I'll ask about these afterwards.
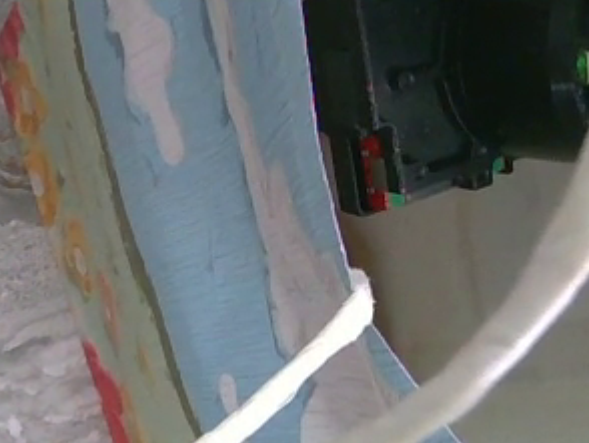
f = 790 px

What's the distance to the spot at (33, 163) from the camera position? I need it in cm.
33.7 cm
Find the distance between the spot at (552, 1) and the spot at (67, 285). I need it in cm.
24.3 cm
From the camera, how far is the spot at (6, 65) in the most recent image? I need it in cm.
33.2 cm
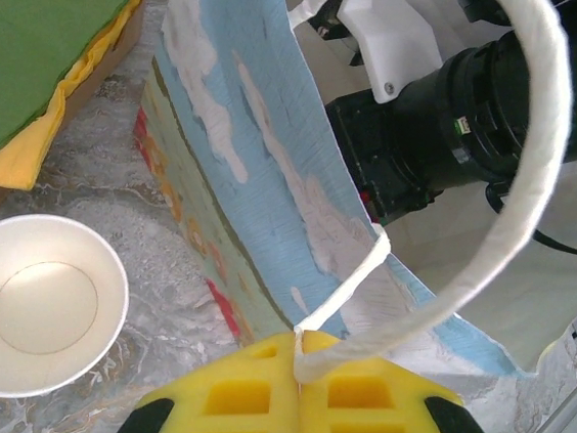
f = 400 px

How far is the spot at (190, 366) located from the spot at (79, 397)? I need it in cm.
8.1 cm
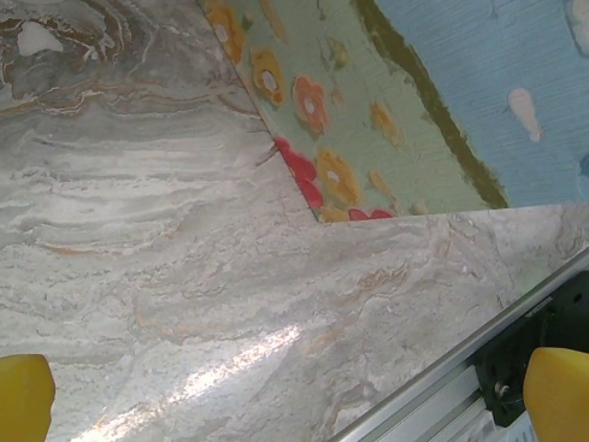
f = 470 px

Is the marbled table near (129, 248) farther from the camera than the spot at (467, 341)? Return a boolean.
false
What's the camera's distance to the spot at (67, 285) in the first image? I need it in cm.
34.3 cm
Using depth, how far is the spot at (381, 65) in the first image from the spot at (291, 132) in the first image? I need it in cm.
5.5 cm
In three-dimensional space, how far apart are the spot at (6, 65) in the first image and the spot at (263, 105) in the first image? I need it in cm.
22.1 cm
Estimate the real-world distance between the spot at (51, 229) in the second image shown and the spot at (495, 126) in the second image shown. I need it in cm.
23.1 cm
